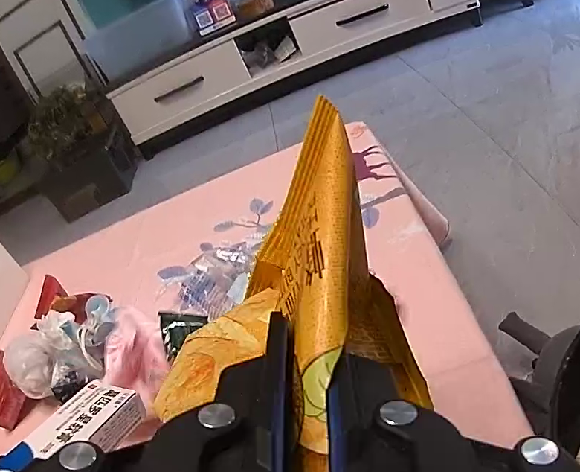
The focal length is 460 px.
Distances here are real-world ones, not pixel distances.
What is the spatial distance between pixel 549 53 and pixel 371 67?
29.47 inches

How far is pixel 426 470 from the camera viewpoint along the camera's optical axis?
6.3cm

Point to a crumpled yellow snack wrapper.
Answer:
[326,202]

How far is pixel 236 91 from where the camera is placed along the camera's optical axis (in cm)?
187.4

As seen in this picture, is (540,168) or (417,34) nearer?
(540,168)

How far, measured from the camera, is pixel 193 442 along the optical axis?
2.81 inches

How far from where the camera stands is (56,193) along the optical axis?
72.56 inches

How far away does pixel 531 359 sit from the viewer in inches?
25.65

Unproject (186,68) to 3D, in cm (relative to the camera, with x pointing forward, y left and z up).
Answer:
(178.3, 43.7, 69.0)

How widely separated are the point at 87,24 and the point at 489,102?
1.80 m

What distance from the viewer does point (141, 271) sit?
1.772ft

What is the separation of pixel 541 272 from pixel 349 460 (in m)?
0.84

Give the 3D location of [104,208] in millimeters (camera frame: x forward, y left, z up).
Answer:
(1850, 795, 112)

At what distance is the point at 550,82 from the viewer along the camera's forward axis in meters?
1.24

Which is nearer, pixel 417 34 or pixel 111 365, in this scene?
pixel 111 365

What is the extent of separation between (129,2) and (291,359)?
2.19m

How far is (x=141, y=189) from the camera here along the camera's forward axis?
5.964ft

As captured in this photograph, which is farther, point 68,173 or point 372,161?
point 68,173
